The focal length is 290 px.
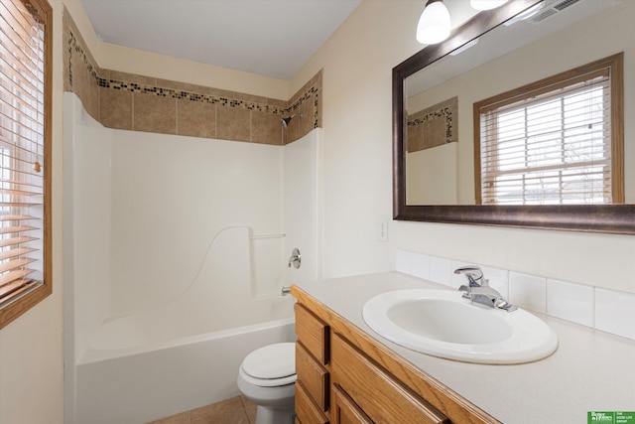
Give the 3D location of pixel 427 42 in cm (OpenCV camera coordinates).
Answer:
(41, -64, 107)

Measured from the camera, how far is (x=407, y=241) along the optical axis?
4.39 feet

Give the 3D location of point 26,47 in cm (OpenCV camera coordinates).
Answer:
(-113, -64, 111)

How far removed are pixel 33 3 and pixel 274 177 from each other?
1883mm

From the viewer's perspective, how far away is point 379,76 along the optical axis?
1522mm

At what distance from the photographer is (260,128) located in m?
2.74

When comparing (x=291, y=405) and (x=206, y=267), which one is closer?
(x=291, y=405)

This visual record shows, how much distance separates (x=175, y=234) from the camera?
7.85 ft

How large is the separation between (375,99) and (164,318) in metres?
2.17

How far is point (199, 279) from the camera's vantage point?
241cm

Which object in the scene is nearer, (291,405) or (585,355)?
(585,355)

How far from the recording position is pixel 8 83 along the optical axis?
39.7 inches

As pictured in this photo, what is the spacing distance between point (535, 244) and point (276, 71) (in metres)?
2.46

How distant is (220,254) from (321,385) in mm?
1839

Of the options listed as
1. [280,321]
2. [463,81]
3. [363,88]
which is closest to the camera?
[463,81]

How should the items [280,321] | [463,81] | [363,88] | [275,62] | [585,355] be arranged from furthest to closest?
1. [275,62]
2. [280,321]
3. [363,88]
4. [463,81]
5. [585,355]

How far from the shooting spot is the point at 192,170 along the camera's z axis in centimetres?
246

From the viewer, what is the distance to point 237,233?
2.58 meters

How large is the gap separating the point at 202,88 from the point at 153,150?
68 centimetres

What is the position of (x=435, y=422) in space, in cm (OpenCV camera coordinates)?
(21, 37, 50)

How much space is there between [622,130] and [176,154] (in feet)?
8.49

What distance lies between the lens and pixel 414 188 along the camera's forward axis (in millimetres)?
1290

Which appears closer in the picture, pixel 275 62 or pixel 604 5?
pixel 604 5
